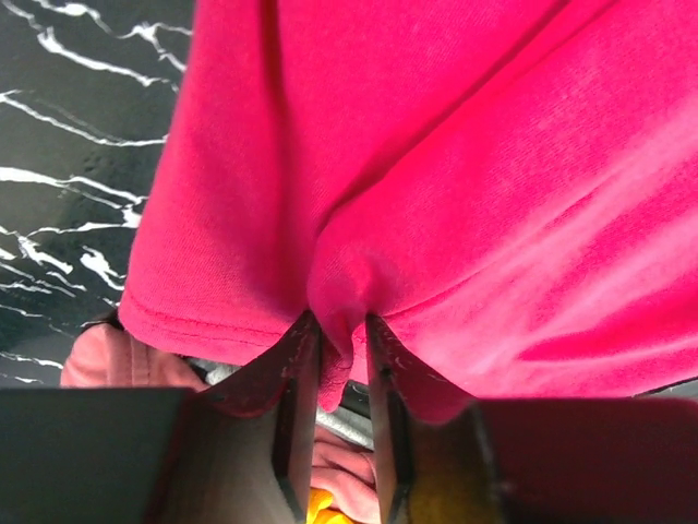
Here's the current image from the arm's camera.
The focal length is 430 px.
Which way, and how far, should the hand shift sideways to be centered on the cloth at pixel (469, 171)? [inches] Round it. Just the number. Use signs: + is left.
-1
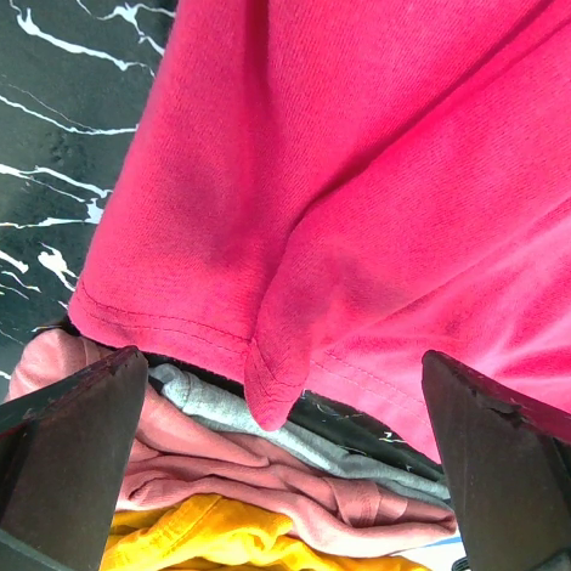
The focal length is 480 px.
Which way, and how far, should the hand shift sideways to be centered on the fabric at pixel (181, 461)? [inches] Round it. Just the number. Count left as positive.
2
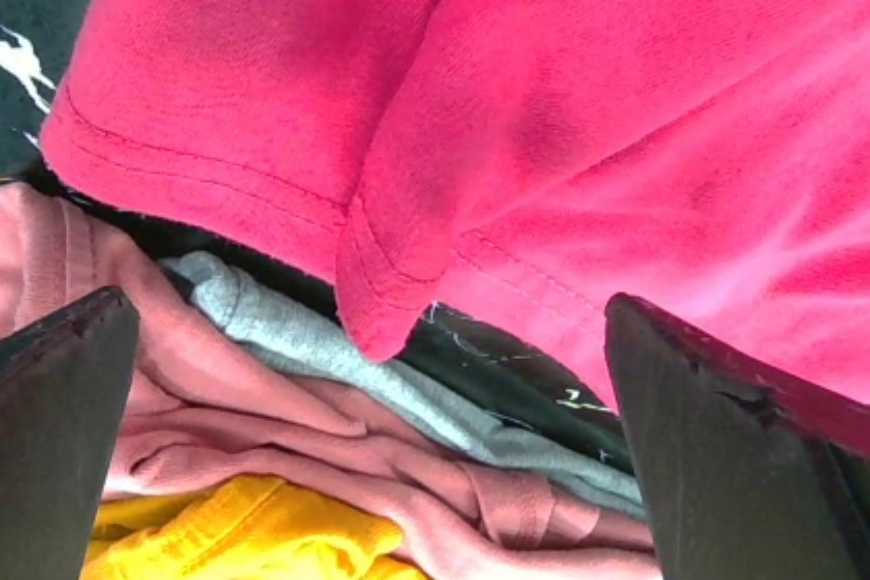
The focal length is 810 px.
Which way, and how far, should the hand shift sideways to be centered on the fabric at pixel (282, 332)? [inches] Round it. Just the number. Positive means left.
1
